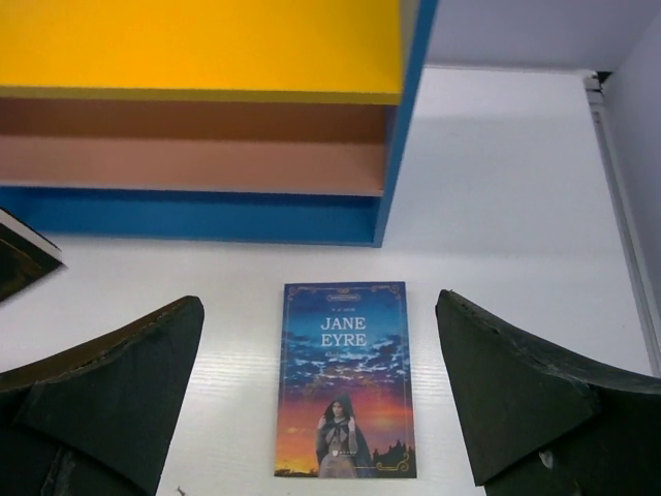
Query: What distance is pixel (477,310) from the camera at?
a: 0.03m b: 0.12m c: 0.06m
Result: b
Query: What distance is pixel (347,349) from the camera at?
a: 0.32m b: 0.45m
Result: b
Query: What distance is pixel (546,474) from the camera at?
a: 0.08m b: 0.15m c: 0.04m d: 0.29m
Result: a
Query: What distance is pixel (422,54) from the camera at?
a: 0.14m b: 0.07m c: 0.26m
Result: c
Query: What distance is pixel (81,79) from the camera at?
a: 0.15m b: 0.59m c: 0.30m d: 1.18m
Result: c
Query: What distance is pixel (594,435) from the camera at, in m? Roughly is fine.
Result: 0.06m
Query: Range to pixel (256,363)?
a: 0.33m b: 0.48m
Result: b
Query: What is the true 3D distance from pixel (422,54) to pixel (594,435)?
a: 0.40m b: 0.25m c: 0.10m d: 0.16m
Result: b
